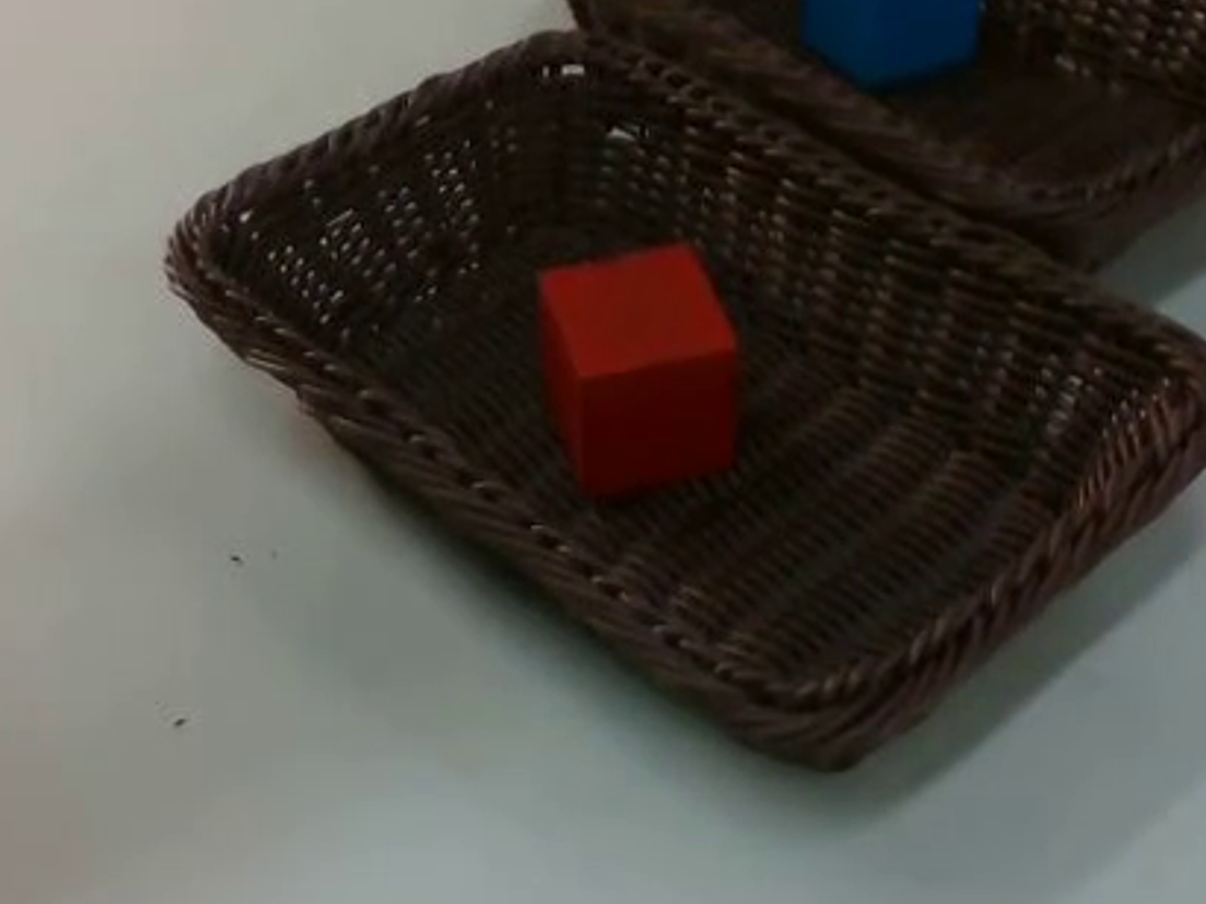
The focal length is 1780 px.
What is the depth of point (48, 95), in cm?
72.6
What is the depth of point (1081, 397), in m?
0.527
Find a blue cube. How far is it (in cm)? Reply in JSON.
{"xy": [893, 16], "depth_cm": 65.8}
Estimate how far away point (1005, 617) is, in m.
0.443
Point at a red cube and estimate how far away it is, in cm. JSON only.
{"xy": [632, 330], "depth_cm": 51.8}
